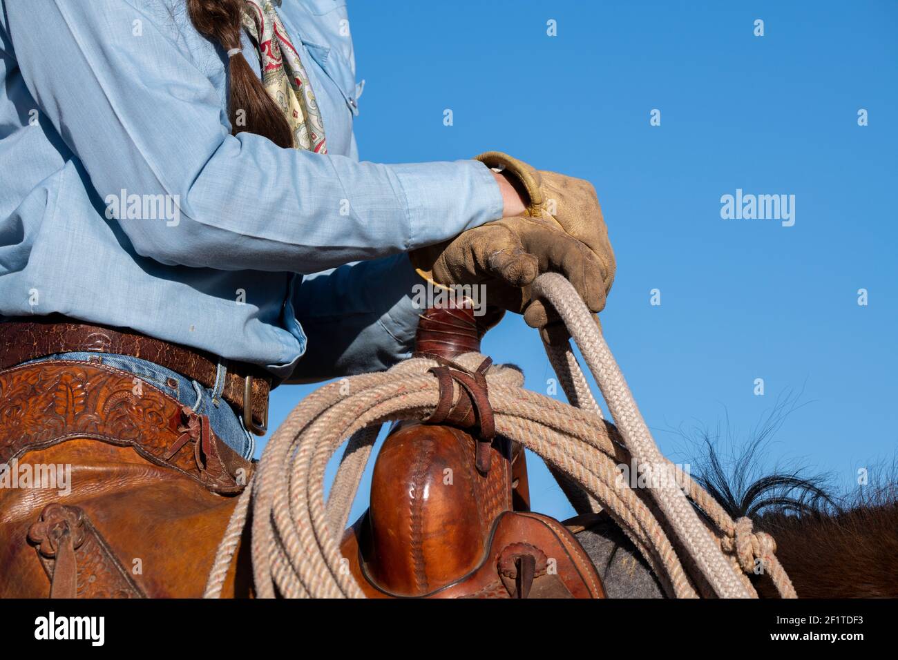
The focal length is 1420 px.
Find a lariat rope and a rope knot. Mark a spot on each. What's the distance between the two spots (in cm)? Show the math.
Lariat rope: pixel (523, 421), depth ~ 125.3 cm
Rope knot: pixel (749, 544), depth ~ 116.7 cm
Difference across the image ~ 20.5 cm
Depth difference = 125.3 - 116.7 = 8.6 cm
Total distance = sqrt(difference across the image**2 + depth difference**2) = sqrt(20.5**2 + 8.6**2) = 22.2 cm
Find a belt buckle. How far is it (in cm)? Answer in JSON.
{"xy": [249, 411], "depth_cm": 136.2}
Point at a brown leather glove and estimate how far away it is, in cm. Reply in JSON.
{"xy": [529, 245], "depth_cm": 131.3}
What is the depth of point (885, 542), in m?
1.13
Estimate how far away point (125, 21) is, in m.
1.21
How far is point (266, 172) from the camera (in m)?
1.23
